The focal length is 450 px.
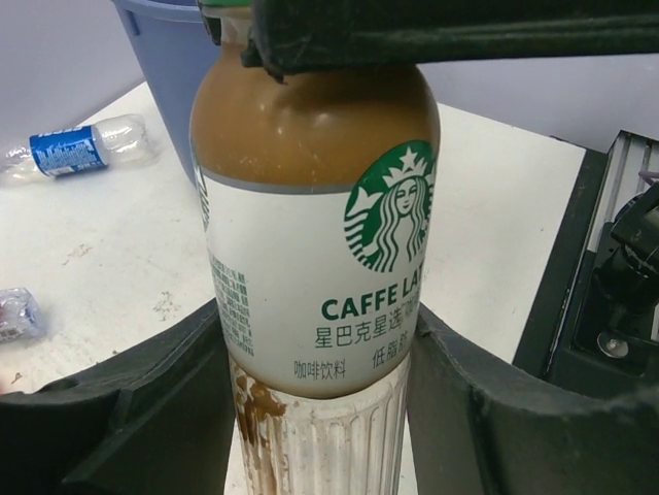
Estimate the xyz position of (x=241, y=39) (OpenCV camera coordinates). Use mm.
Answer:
(-15, -35, 77)

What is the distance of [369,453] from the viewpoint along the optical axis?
0.389ft

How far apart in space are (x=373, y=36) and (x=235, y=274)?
2.06 inches

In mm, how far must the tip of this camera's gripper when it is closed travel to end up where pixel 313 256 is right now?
69

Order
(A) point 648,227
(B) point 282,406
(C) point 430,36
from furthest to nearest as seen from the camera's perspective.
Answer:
(A) point 648,227, (B) point 282,406, (C) point 430,36

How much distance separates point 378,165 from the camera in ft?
0.25

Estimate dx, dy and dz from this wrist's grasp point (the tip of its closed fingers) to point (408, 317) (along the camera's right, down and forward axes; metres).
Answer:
(0.021, -0.003, -0.046)

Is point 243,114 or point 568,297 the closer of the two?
point 243,114

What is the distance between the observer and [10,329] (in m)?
0.43

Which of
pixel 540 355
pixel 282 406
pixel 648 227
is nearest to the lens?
pixel 282 406

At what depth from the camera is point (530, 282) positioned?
1.662ft

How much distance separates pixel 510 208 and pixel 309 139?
0.56m

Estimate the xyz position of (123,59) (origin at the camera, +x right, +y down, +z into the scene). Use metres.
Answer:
(-0.336, -0.306, 0.729)

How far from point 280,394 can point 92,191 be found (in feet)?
1.96

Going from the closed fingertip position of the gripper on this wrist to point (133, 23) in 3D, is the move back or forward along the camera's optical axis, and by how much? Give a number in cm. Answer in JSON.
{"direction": "forward", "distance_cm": 22.0}

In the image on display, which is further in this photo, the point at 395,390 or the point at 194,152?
the point at 395,390

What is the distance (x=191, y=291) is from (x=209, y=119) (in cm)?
44.7

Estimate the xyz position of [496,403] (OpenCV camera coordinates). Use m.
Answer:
(0.023, 0.022, 0.061)

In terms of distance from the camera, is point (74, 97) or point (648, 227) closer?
point (648, 227)

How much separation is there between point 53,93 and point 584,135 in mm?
808

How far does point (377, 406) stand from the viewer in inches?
4.34

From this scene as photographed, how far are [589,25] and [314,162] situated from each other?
46 millimetres

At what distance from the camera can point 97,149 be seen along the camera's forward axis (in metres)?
0.59

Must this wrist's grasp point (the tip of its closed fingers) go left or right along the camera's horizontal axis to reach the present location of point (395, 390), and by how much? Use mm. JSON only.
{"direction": "right", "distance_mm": 20}

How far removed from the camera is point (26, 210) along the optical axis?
1.897 ft

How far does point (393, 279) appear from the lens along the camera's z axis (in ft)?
0.30

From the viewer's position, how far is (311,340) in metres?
0.09
